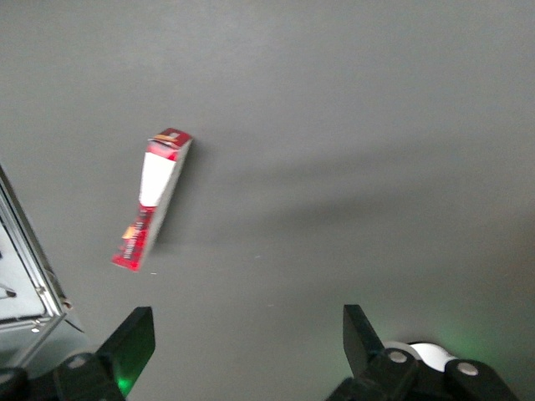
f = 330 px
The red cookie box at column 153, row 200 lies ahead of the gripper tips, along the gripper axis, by 30.6 cm.
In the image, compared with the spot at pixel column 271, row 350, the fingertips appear higher.
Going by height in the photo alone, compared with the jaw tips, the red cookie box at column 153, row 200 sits higher.
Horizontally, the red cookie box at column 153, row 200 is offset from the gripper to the left.
